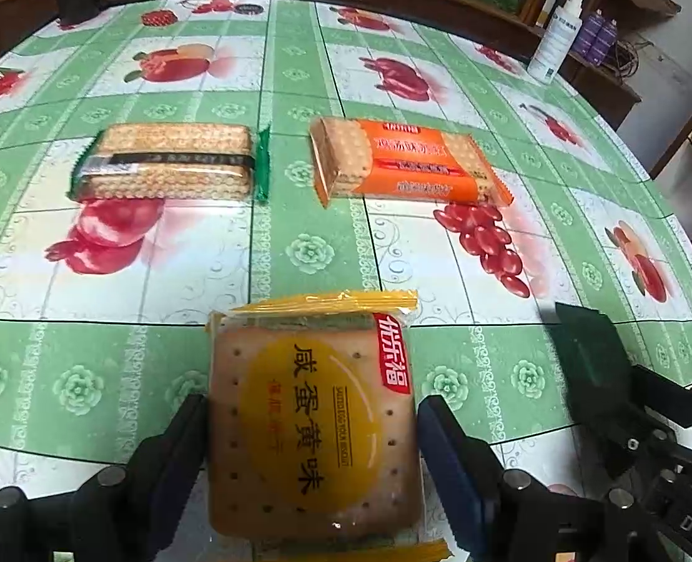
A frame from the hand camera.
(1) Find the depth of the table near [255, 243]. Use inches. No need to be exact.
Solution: 7
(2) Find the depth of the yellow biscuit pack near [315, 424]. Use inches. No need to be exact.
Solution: 4
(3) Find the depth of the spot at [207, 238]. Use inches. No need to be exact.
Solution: 7
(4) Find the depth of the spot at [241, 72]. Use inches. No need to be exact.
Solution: 11
